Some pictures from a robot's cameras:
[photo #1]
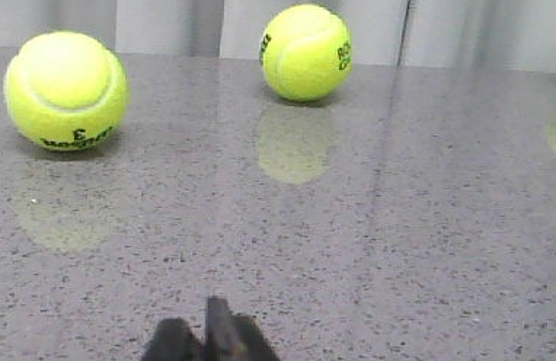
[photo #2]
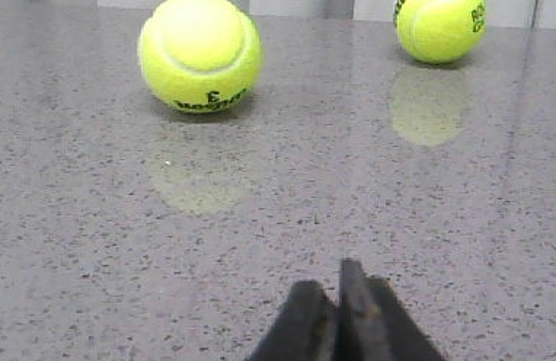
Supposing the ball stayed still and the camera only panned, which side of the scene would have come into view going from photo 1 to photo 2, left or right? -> left
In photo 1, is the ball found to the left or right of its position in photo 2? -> left
